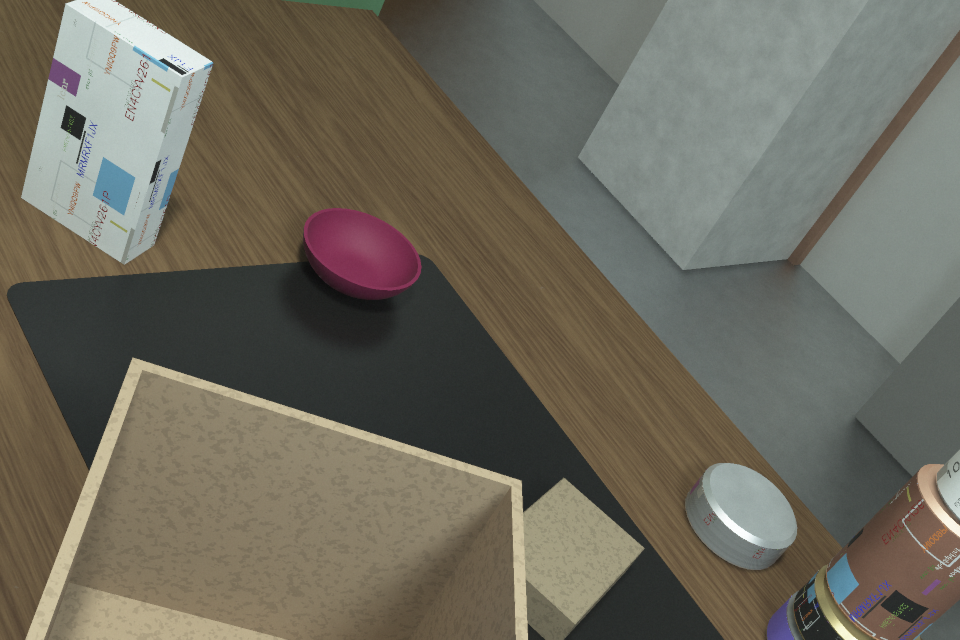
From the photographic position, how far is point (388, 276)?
3.086 ft

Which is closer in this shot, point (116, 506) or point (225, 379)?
point (116, 506)

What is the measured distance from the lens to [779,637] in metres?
0.80

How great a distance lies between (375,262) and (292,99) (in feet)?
0.83

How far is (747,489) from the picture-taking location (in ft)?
2.90

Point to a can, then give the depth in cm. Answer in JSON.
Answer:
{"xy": [740, 516], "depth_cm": 85.5}

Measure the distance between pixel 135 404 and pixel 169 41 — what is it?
12.82 inches

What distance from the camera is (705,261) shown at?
9.576 feet

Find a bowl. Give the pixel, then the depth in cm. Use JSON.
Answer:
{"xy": [360, 254], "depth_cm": 95.0}

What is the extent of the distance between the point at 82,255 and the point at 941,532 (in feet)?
2.02

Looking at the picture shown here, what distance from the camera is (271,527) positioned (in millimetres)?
584

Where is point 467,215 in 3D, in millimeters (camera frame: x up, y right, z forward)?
(101, -12, 1085)

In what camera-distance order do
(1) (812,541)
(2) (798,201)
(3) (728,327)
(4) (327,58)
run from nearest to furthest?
(1) (812,541) < (4) (327,58) < (3) (728,327) < (2) (798,201)

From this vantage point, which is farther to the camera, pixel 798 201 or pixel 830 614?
pixel 798 201

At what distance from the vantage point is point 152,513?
0.58 meters

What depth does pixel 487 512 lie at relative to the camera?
0.58m

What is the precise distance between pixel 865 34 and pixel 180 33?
1880 millimetres

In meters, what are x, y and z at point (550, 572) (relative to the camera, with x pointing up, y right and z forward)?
(-0.165, 0.046, 0.732)

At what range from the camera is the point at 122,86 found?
753 millimetres
